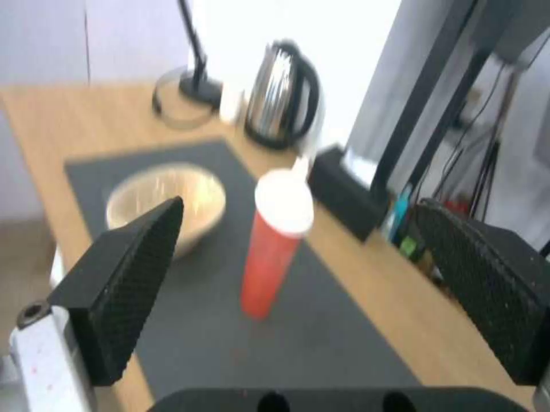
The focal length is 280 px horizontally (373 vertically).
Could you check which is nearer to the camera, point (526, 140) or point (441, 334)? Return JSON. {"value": "point (441, 334)"}
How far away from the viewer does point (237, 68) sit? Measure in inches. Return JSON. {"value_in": 42.8}
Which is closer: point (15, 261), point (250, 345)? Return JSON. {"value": "point (250, 345)"}
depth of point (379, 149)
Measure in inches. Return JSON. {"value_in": 37.7}
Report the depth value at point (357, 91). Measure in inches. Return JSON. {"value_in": 30.3}
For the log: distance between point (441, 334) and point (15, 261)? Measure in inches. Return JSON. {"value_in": 66.5}
